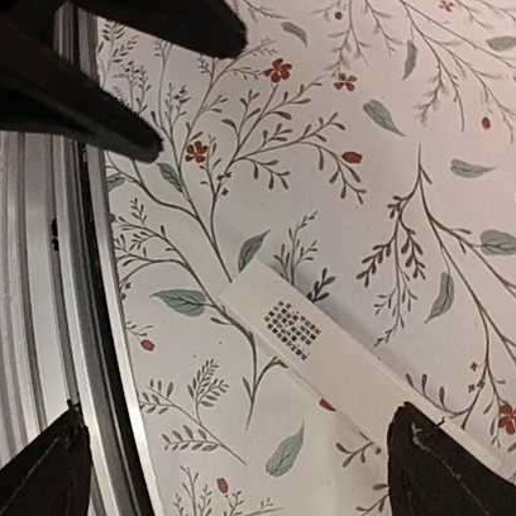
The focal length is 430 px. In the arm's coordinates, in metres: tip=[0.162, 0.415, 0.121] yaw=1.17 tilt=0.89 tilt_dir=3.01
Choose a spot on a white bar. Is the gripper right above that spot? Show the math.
White bar: at (329, 363)
Going straight down, the gripper lands at: (313, 402)
Error right in the picture ≈ 0.011 m
Error up in the picture ≈ 0.018 m
Picture right, in the arm's axes = (cos(yaw), sin(yaw)) = (cos(1.17), sin(1.17)) = (0.390, 0.921)
Picture up, in the arm's axes = (-sin(yaw), cos(yaw)) = (-0.921, 0.390)
Move = error right × picture right + error up × picture up = 0.011 × (0.390, 0.921) + 0.018 × (-0.921, 0.390) = (-0.012, 0.017) m
Goal = tip + move = (0.162, 0.415) + (-0.012, 0.017) = (0.150, 0.432) m
Length of the move = √((-0.012)² + 0.017²) = 0.021 m
Lined up (within 0.02 m)? 0.021 ≥ 0.02, so no
